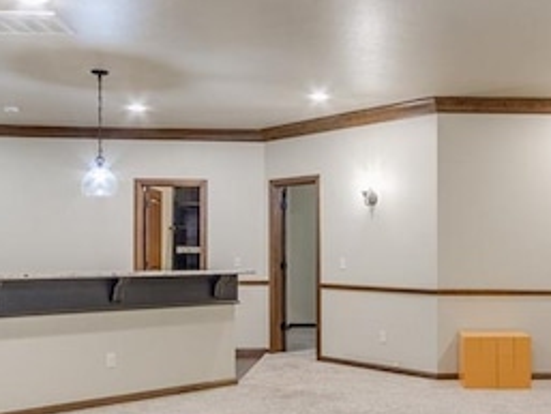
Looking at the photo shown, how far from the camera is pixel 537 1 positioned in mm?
4104

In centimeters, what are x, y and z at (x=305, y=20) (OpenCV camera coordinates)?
(20, -115, 451)

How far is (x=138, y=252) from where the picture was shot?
847 centimetres

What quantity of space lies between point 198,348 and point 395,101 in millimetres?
2978

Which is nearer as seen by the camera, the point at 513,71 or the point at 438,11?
the point at 438,11

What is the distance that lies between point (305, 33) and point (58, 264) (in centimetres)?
480

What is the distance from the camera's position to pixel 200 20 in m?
4.56

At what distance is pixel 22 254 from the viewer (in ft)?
27.1

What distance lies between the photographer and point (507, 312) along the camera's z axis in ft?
21.5

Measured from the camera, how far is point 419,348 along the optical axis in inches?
264

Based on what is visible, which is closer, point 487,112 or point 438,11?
point 438,11

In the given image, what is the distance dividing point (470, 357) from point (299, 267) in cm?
503

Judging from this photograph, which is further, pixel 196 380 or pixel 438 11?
pixel 196 380

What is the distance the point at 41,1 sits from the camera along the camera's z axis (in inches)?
168

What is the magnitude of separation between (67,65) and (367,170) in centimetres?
309

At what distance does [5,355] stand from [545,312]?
466 cm

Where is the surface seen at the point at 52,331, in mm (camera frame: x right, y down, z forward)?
(-1646, 933, 5371)

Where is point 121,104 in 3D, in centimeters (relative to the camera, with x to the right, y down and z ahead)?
(-150, -100, 722)

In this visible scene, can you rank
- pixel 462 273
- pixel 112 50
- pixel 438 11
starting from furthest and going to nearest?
pixel 462 273 → pixel 112 50 → pixel 438 11

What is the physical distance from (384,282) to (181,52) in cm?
314

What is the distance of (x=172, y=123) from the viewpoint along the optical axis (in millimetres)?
8152

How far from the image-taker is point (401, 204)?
695 cm

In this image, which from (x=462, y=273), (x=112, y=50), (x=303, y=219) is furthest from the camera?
(x=303, y=219)
